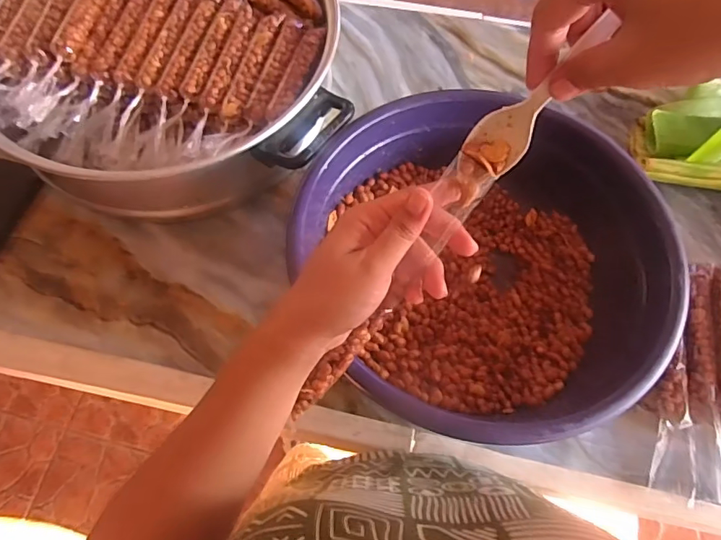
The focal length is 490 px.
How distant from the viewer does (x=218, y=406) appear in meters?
0.310

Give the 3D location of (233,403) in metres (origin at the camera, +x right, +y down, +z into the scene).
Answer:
(-0.079, 0.083, 0.306)

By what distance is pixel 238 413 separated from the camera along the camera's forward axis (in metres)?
0.306

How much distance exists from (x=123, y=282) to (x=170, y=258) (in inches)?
2.10

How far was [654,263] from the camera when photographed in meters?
0.446

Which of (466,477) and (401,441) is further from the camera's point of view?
(401,441)

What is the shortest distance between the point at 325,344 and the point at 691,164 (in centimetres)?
50.0

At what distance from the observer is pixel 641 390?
1.239 feet

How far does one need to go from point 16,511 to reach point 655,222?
1.514m

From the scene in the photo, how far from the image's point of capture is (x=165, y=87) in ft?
1.659

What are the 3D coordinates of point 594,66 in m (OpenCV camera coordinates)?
(0.108, -0.094, 0.227)

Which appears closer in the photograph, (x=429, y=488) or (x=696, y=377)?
(x=429, y=488)

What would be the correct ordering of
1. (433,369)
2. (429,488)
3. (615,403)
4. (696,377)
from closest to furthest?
1. (429,488)
2. (615,403)
3. (433,369)
4. (696,377)

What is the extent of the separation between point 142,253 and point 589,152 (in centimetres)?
48.4

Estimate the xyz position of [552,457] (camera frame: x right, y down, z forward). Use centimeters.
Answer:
(17.5, 17.1, 44.9)

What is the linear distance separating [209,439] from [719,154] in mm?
601

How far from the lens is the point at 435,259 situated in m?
0.326

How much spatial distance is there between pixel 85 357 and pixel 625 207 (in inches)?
21.69

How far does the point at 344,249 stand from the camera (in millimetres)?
294

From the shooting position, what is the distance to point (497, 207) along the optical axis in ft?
1.823

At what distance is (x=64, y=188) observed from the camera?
0.545 metres

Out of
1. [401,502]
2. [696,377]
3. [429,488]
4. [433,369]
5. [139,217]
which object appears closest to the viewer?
[401,502]

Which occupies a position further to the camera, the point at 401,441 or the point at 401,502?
the point at 401,441
